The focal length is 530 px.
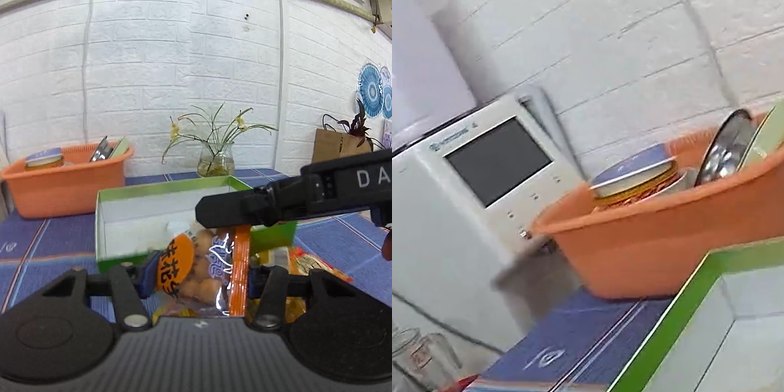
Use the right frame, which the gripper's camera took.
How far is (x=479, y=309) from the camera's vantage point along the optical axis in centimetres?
80.7

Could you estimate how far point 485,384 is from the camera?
55.2cm

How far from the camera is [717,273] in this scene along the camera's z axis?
440 millimetres

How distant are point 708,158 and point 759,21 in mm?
253

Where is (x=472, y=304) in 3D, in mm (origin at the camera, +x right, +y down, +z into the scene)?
(-179, 165, 812)

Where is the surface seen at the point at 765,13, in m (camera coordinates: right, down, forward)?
(0.216, -0.227, 0.610)

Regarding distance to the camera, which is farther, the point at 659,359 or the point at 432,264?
the point at 432,264

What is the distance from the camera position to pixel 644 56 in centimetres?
73.4

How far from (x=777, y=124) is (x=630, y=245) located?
0.187m

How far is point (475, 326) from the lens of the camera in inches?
32.93

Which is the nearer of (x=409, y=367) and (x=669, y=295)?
(x=669, y=295)

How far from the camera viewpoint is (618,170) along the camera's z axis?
0.658 metres

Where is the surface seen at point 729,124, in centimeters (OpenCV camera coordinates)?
(13.2, -6.9, 49.4)

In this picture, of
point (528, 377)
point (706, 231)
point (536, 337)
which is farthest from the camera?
point (536, 337)

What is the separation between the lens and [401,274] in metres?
0.900

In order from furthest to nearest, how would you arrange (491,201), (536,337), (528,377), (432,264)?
1. (432,264)
2. (491,201)
3. (536,337)
4. (528,377)

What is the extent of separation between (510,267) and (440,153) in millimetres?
187

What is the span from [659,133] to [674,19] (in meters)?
0.172

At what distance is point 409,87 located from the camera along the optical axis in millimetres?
759

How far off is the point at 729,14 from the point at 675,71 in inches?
4.59

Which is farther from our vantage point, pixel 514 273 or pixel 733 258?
pixel 514 273

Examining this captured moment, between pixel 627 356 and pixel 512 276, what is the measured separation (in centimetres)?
33.2

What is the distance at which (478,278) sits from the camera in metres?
0.773
